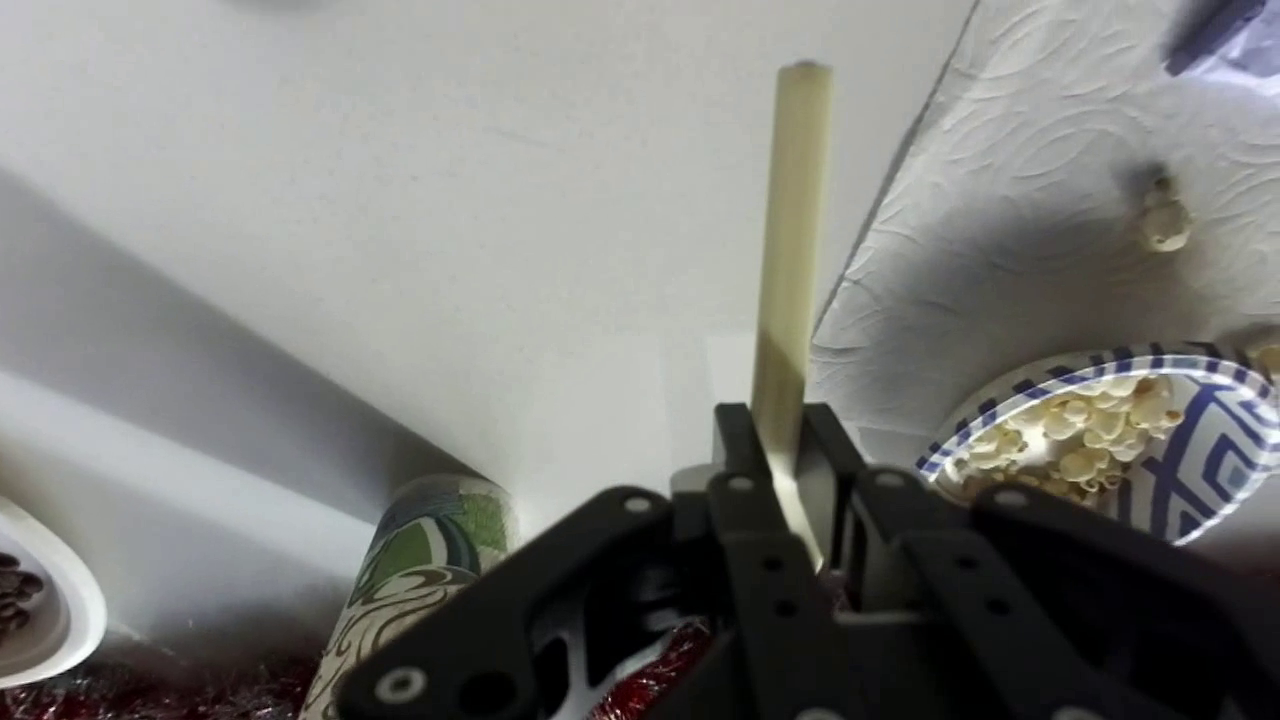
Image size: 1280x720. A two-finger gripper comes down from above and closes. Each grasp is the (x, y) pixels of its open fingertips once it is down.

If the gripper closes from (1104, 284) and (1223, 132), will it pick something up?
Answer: No

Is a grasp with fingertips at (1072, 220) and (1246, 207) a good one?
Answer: Yes

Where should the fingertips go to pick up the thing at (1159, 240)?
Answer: [[1113, 197], [1199, 237]]

